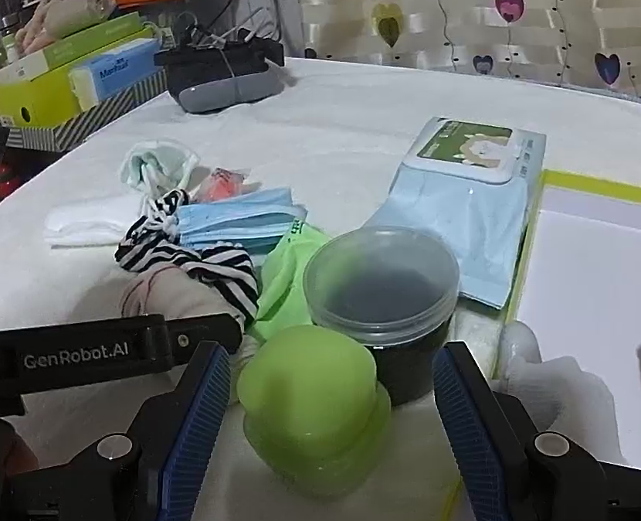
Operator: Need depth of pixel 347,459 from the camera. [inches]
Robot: 6.6 inches.
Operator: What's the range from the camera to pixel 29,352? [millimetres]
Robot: 120 millimetres.
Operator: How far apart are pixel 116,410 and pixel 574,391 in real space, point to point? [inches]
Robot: 8.7 inches.
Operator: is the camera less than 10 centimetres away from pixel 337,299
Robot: No.
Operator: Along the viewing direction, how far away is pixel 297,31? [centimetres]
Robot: 84.2 centimetres.
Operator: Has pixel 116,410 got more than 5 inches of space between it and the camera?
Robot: Yes.
